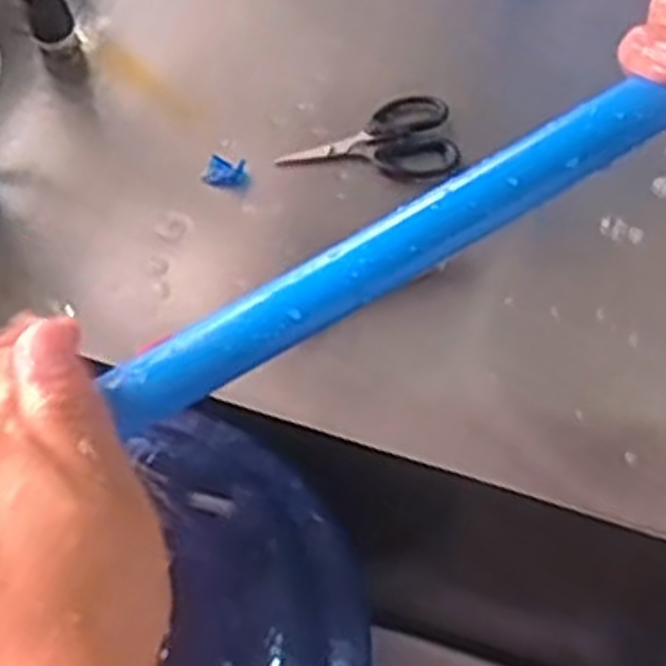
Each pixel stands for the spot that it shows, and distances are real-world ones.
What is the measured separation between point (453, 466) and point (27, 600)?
0.947ft

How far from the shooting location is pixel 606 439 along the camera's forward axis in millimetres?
550

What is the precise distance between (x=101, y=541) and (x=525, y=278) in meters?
0.36

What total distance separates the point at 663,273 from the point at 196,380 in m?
0.36

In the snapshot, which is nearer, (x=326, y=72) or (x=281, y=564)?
(x=281, y=564)

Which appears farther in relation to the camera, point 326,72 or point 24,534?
point 326,72

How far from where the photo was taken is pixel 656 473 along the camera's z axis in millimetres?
540

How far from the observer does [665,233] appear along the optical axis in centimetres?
60.1

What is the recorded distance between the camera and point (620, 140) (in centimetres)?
31.4

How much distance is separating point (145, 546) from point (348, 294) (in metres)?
0.09

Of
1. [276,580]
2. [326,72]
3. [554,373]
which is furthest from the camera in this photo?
[326,72]

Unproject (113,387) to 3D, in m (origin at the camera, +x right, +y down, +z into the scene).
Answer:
(-0.063, 0.015, 0.310)

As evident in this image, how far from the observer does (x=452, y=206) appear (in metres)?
0.32

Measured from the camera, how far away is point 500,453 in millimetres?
542

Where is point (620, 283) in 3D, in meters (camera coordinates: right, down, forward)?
(0.163, -0.028, 0.592)

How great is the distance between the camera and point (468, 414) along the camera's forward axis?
55.4cm

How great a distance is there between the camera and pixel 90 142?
708 mm

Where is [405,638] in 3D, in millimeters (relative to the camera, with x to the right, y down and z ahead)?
(58, 235, 851)

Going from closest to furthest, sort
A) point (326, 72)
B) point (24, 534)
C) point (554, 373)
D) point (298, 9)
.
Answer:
point (24, 534) → point (554, 373) → point (326, 72) → point (298, 9)

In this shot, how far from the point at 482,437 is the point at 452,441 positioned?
1.6 cm

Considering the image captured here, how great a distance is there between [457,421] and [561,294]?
100 millimetres

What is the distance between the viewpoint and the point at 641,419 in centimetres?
55.6
